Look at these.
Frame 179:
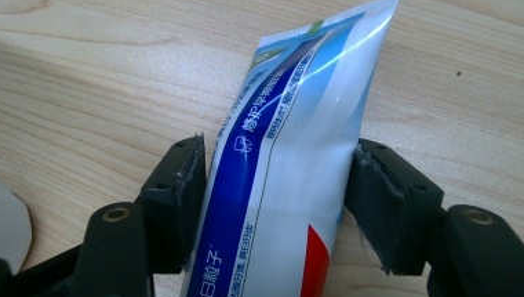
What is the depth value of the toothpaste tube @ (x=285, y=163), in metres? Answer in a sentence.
The toothpaste tube @ (x=285, y=163) sits about 0.087 meters away.

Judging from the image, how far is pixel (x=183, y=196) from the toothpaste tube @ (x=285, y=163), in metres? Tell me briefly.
Just about 0.031 meters.

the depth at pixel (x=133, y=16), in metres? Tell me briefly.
Roughly 0.133 meters from the viewpoint.

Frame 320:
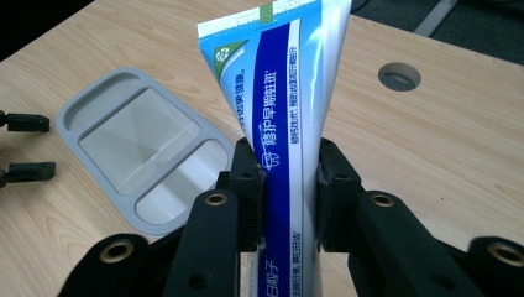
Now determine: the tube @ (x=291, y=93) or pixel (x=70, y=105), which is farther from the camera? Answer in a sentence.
Pixel (x=70, y=105) is further.

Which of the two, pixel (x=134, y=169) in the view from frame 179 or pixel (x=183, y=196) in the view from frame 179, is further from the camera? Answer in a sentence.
Pixel (x=134, y=169) in the view from frame 179 is further.

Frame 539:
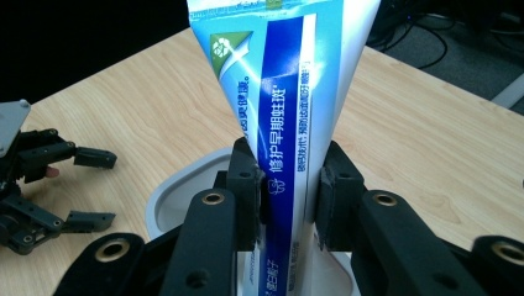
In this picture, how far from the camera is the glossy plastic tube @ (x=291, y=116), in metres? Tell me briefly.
0.079 meters.

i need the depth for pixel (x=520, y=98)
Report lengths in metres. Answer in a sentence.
The depth is 1.084 meters.

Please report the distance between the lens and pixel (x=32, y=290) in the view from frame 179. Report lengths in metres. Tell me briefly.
About 0.058 meters from the camera.

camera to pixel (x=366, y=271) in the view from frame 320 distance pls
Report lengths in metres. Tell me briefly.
About 0.066 meters from the camera.

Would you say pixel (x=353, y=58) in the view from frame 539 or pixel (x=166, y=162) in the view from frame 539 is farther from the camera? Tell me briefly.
Probably pixel (x=166, y=162) in the view from frame 539.

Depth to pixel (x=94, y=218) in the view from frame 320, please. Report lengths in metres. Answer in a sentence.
I'd estimate 0.282 meters.

